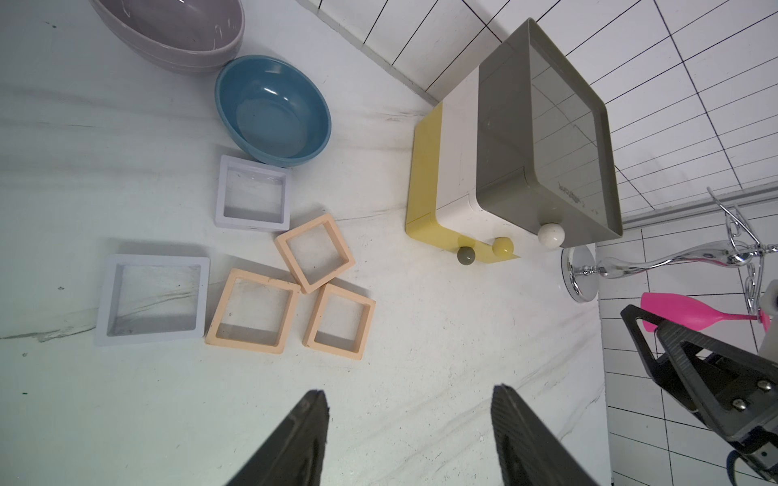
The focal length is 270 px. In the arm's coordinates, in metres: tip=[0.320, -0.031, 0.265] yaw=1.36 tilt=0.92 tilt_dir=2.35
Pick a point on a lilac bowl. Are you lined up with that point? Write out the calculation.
Lilac bowl: at (182, 34)
Spot straight below the gripper: (266, 347)
Gap right in the image ~ -0.116 m
Gap up in the image ~ 0.302 m
Image right, in the arm's axes = (cos(yaw), sin(yaw)) = (cos(1.36), sin(1.36)) = (0.209, 0.978)
Image up, in the arm's axes = (-sin(yaw), cos(yaw)) = (-0.978, 0.209)
Move = gap right * image right + gap up * image up = -0.116 * (0.209, 0.978) + 0.302 * (-0.978, 0.209) = (-0.320, -0.050) m
New position = tip + move = (0.320, -0.031) + (-0.320, -0.050) = (0.000, -0.081) m
Distance to move = sqrt((-0.320)**2 + (-0.050)**2) = 0.324 m
Lined up (within 0.02 m)? 0.324 >= 0.02, so no
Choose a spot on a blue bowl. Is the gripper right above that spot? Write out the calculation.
Blue bowl: at (271, 105)
Spot straight below the gripper: (266, 347)
Gap right in the image ~ -0.024 m
Gap up in the image ~ 0.263 m
Image right, in the arm's axes = (cos(yaw), sin(yaw)) = (cos(1.36), sin(1.36)) = (0.209, 0.978)
Image up, in the arm's axes = (-sin(yaw), cos(yaw)) = (-0.978, 0.209)
Move = gap right * image right + gap up * image up = -0.024 * (0.209, 0.978) + 0.263 * (-0.978, 0.209) = (-0.262, 0.031) m
New position = tip + move = (0.320, -0.031) + (-0.262, 0.031) = (0.058, 0.000) m
Distance to move = sqrt((-0.262)**2 + 0.031**2) = 0.264 m
Lined up (within 0.02 m)? 0.264 >= 0.02, so no
